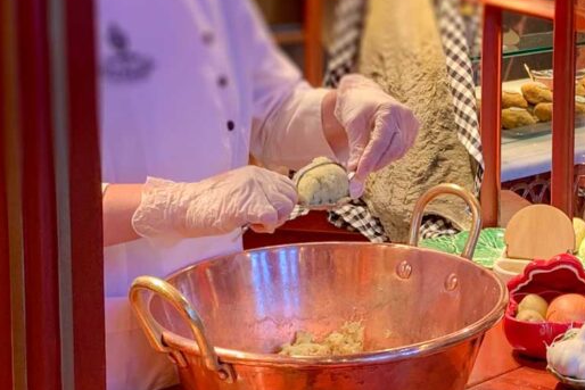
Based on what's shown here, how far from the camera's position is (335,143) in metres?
1.45

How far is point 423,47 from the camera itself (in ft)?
4.28

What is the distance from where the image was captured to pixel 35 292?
1099mm

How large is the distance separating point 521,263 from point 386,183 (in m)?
0.38

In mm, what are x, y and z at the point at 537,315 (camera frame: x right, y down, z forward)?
(339, 167, 1778)

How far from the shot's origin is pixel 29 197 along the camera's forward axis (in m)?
1.07

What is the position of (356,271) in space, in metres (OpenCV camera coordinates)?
(0.08, 0.10, 1.64)

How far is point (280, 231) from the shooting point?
65.6 inches

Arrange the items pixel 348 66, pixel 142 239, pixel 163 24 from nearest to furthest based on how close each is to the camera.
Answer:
1. pixel 163 24
2. pixel 348 66
3. pixel 142 239

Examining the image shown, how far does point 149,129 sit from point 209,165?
0.16 meters

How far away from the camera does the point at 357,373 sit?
4.47 feet

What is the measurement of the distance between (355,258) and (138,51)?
68cm

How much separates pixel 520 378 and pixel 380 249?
11.1 inches

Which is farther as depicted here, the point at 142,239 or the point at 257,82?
the point at 142,239

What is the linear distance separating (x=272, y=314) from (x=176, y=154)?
0.50 metres

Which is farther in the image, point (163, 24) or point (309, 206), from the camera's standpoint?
point (309, 206)

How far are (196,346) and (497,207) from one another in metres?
0.73

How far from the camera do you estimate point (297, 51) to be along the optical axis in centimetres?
115

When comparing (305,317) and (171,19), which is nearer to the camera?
(171,19)

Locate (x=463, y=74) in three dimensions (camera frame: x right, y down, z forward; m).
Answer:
(0.21, -0.15, 1.57)

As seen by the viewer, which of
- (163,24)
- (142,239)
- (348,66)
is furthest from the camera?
(142,239)

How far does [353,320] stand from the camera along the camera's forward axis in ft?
5.38

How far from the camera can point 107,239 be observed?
143 centimetres
